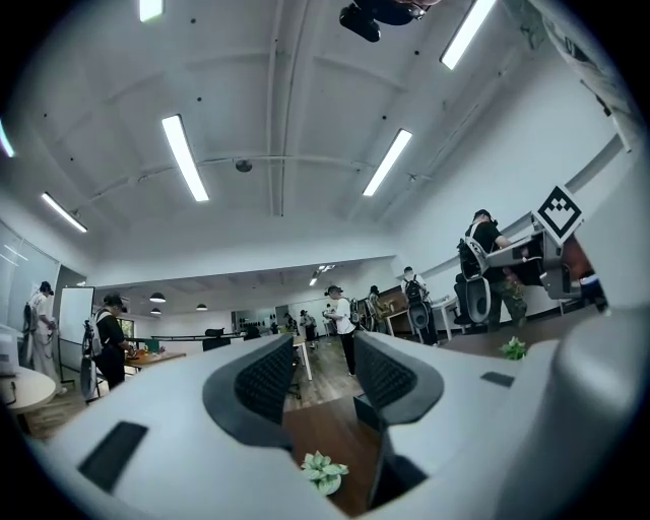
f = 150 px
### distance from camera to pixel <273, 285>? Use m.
~5.293 m

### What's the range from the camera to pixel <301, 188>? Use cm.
~284.8 cm

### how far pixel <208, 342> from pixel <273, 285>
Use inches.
~133.8 in

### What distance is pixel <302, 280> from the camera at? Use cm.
~562.8 cm

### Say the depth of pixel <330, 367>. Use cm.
~287.4 cm

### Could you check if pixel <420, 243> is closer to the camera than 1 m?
nope

